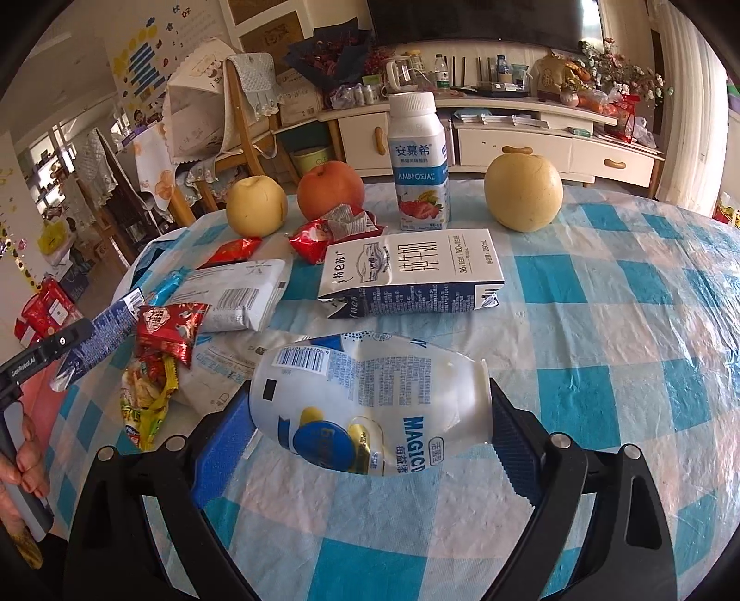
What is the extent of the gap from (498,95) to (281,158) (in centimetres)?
122.4

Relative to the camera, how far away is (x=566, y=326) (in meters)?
0.169

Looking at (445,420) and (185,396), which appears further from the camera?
(185,396)

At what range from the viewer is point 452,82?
1.101 meters

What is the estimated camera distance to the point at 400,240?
0.214 m

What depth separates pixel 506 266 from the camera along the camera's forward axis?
221mm

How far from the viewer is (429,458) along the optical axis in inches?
3.48

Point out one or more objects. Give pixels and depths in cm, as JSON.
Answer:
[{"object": "crushed yoghurt bottle", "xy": [370, 407], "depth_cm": 9.2}]

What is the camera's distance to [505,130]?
0.979 m

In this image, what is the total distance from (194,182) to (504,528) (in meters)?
1.726

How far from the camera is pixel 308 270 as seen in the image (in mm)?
269

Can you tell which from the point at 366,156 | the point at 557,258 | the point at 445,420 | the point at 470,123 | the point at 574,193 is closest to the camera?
the point at 445,420

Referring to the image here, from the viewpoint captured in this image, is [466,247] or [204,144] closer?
[466,247]

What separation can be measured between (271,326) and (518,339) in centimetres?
19.0

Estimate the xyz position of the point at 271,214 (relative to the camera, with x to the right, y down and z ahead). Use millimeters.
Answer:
(-119, -109, 312)

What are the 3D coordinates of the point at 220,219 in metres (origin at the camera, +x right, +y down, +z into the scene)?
(-0.265, -0.152, 0.433)

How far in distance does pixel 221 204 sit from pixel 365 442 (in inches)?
71.81

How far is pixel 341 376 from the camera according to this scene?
98mm
